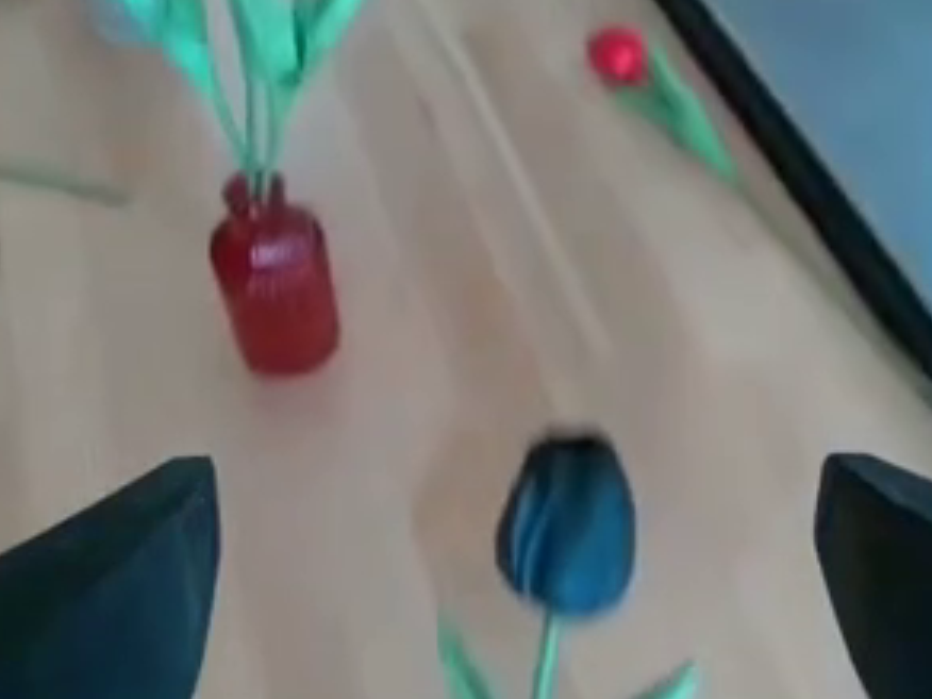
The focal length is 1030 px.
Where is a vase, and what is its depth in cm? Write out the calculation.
Location: (266, 250)
Edge pixels: (218, 284), (327, 264)
Apparent size = √((327 - 218)² + (284 - 264)²) = 111 px
True size ≈ 5.6 cm
Depth = focal length × true size / apparent size = 1030 × 5.6 / 111 = 52.0 cm
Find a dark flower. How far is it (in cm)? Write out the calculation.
Location: (572, 521)
Edge pixels: (564, 438), (564, 617)
Apparent size = 617 - 438 = 179 px
True size ≈ 4.3 cm
Depth = focal length × true size / apparent size = 1030 × 4.3 / 179 = 24.7 cm
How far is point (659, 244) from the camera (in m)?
0.62
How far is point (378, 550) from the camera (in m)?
0.52
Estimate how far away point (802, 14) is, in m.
1.94
